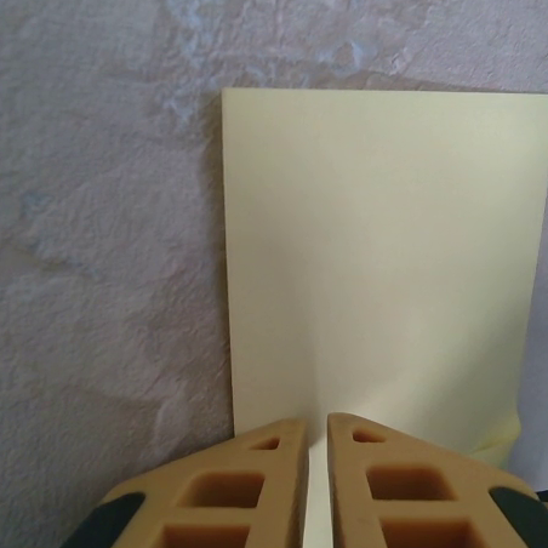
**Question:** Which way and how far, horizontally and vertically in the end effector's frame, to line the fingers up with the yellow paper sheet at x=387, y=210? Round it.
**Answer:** Right: 1 centimeter, up: 4 centimeters.

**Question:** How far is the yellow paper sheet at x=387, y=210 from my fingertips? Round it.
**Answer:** 5 centimeters.

